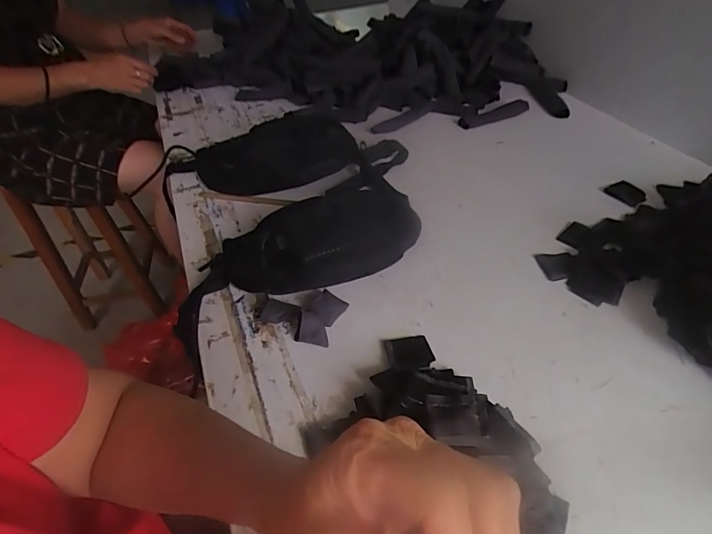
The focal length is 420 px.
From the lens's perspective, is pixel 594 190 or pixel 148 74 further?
pixel 148 74

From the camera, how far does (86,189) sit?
1.037m

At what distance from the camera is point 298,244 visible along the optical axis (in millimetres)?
554

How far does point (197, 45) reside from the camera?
115.0cm

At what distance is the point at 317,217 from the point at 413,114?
477 mm

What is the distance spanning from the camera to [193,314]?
1.741ft

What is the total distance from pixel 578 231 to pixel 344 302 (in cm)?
35.9

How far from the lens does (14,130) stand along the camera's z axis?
0.979m

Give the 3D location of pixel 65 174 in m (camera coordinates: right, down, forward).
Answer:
(-0.704, -0.224, 1.019)

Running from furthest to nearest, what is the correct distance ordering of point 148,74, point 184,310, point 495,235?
point 148,74
point 495,235
point 184,310

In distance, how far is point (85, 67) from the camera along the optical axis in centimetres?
101.8

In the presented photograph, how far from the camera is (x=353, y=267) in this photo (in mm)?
549

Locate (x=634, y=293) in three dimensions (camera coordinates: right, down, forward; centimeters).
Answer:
(34.5, 3.3, 52.2)

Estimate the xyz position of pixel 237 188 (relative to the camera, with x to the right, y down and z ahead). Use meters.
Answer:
(-0.220, -0.147, 0.784)

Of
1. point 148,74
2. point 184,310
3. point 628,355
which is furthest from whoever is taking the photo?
point 148,74

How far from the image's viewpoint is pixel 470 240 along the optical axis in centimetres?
61.2

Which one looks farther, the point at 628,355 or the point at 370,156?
the point at 370,156

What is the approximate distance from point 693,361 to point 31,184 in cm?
135.9

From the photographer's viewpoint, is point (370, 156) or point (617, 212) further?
point (370, 156)

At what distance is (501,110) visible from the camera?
89.0 centimetres

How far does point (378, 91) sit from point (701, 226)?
27.01 inches

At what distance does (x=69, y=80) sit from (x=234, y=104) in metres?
0.409

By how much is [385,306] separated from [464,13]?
33.95 inches
